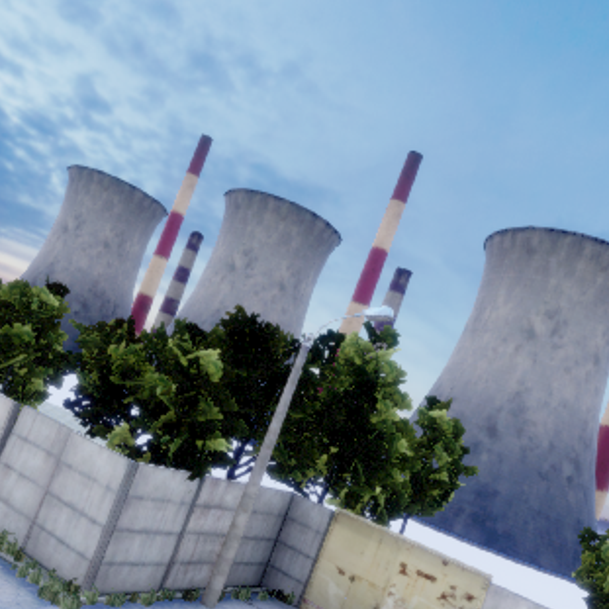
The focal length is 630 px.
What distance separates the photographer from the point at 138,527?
16.3m

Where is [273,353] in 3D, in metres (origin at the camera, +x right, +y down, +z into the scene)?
(-1.13, 1.89, 21.99)

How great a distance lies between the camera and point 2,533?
52.0 feet

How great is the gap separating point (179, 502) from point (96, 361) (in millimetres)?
6248

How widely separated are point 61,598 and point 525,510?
243 feet

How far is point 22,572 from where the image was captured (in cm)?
1496

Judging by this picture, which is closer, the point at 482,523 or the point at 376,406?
the point at 376,406

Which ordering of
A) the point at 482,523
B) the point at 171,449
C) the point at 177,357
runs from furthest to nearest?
the point at 482,523 → the point at 177,357 → the point at 171,449

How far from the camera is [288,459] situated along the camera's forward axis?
2233 centimetres

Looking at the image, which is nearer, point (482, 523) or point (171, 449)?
point (171, 449)

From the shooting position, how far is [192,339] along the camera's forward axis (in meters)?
19.3

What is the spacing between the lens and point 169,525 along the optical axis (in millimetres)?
17366

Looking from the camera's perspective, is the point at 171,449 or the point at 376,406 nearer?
the point at 171,449

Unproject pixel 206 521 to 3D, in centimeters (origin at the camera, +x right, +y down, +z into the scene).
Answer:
(-310, 692, 1878)

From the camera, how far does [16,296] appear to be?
2261 centimetres

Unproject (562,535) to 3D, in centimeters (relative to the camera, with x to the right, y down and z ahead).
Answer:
(3272, 2973, 7698)

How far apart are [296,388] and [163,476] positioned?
581 cm

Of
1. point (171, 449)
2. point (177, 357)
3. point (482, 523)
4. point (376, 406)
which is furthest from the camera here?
point (482, 523)

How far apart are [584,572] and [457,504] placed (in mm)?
55925

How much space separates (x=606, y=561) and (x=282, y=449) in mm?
18580

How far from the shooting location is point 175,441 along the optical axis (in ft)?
59.7

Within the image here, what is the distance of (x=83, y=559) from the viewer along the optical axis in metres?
15.5

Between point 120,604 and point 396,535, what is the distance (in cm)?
948
